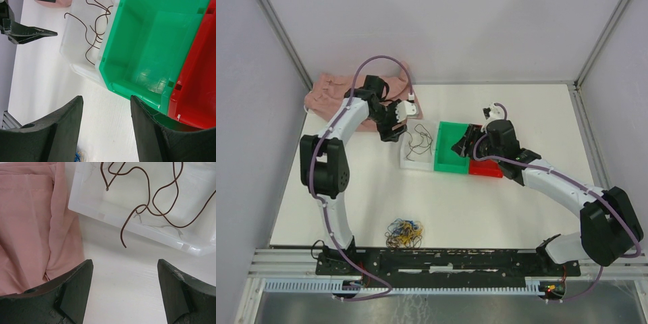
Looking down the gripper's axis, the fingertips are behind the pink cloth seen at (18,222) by 90 mm.
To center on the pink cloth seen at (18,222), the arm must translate left.
